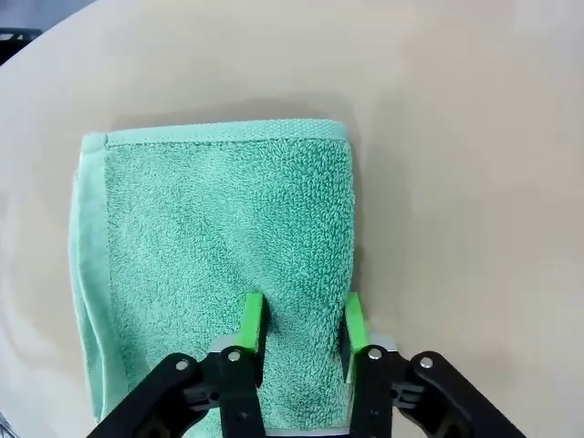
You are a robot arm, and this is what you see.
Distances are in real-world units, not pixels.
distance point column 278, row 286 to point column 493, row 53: 14.4 centimeters
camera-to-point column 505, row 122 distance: 12.1 centimeters
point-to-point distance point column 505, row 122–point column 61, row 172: 27.4 centimeters
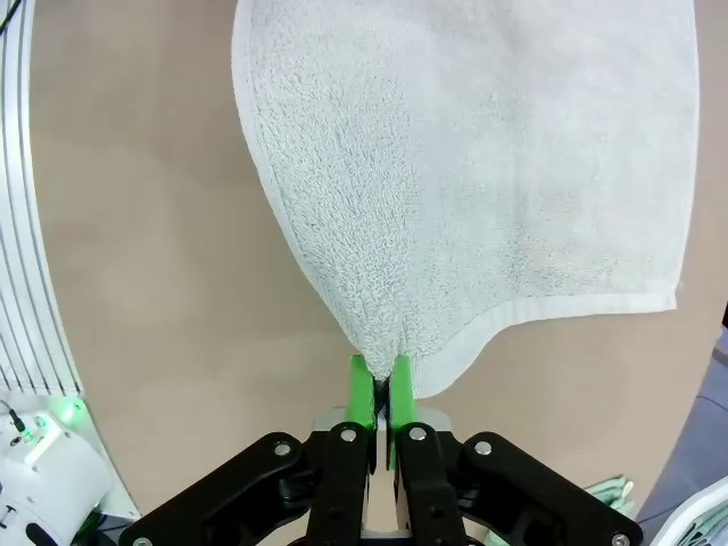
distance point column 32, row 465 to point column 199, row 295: 39.4 centimeters
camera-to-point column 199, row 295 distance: 25.6 centimeters
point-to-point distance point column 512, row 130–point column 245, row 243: 18.0 centimeters
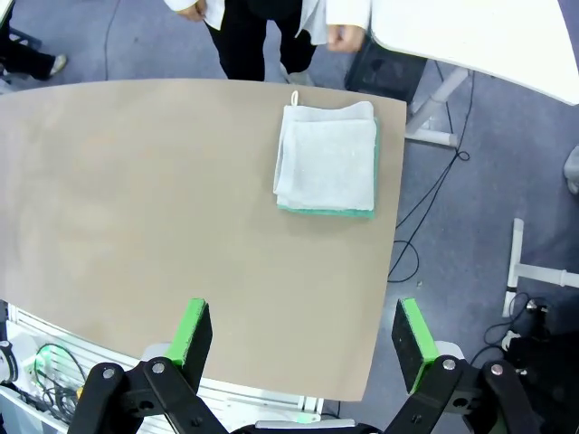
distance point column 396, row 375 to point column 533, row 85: 140.7 centimeters
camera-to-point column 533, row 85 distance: 58.1 centimeters
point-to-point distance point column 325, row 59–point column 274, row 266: 129.8 centimeters
